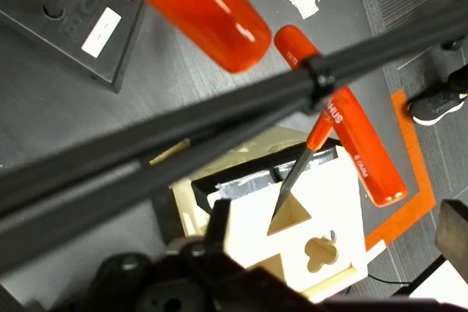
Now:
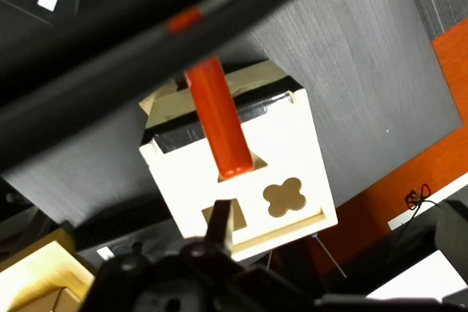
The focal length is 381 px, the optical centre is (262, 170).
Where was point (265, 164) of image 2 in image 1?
[309, 217]
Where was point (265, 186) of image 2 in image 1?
[308, 239]
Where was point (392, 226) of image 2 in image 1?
hidden
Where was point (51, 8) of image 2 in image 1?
[96, 54]
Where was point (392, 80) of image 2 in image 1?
hidden
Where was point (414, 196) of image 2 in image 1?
hidden
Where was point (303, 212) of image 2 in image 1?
[335, 267]
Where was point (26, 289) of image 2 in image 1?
out of view
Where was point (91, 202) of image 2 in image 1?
[74, 276]
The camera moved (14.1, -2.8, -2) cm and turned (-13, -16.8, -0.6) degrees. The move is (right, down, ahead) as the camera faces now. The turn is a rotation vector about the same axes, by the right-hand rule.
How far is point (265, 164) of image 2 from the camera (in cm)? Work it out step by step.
Same point in image 1: (309, 217)
Lens distortion: small
Without the rotation = (309, 217) rotated by (13, 16.8, 0.6) degrees = (430, 131)
Disparity in x = 430 - 265 = 165 px
Pixels from centre = 430 - 262 = 168 px
Depth = (focal length * move right - pixels from centre * move ahead) / disparity = (381 * 14.1 - 168 * (-2)) / 165 = (5372.1 - (-336)) / 165 = 5708.1 / 165 = 34.6 cm
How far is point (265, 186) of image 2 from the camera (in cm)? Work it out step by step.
Same point in image 1: (308, 239)
Lens distortion: small
Without the rotation = (308, 239) rotated by (13, 16.8, 0.6) degrees = (427, 154)
Disparity in x = 427 - 265 = 162 px
Pixels from centre = 427 - 262 = 165 px
Depth = (focal length * move right - pixels from centre * move ahead) / disparity = (381 * 14.1 - 165 * (-2)) / 162 = (5372.1 - (-330)) / 162 = 5702.1 / 162 = 35.2 cm
